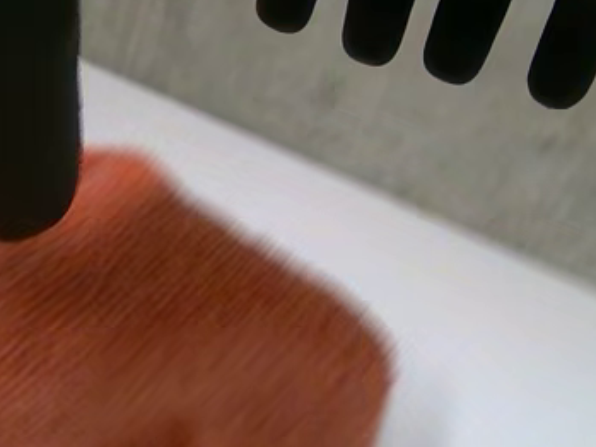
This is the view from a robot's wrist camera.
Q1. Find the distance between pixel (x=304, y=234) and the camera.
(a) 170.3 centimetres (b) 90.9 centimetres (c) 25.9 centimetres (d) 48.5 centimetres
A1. d

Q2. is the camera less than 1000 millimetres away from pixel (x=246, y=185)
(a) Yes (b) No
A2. a

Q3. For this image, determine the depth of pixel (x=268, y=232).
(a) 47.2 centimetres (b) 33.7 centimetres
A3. a

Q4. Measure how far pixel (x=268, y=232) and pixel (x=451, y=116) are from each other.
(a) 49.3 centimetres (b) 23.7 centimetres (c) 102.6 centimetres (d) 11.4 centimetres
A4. b

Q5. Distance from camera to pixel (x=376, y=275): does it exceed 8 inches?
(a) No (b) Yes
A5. b

